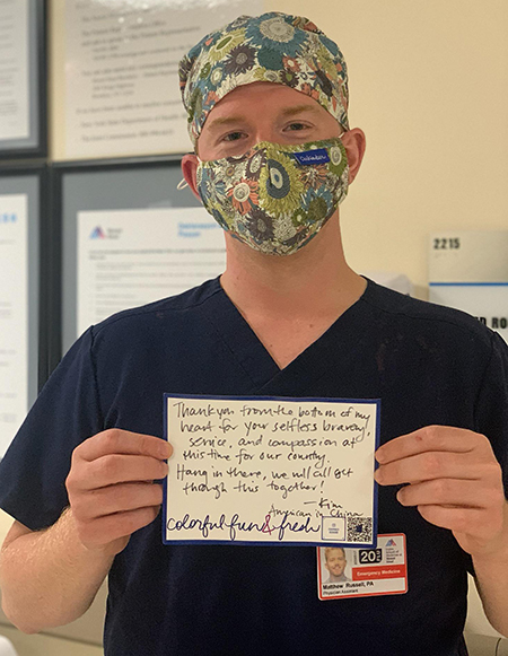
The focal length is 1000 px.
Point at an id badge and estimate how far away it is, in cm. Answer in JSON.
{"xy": [362, 569], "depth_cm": 90.5}
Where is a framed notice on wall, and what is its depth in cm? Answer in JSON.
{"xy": [127, 242], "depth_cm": 151.9}
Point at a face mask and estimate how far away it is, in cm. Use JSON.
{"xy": [276, 192], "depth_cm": 91.7}
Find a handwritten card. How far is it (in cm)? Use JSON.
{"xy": [271, 471], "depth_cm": 87.0}
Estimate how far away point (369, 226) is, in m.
1.351
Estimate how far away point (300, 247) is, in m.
0.943
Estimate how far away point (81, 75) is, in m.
1.530
